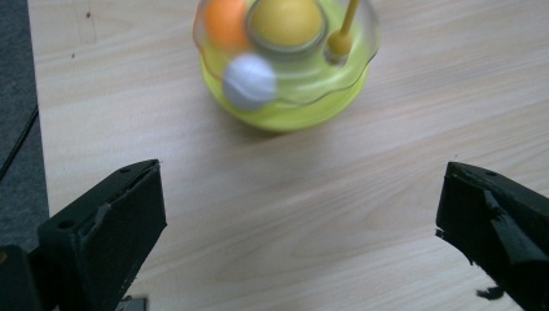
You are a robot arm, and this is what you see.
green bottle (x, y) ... not in view
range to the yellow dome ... 12 centimetres
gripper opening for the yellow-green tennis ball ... not visible
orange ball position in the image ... <224, 22>
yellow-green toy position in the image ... <285, 61>
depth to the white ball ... 12 centimetres
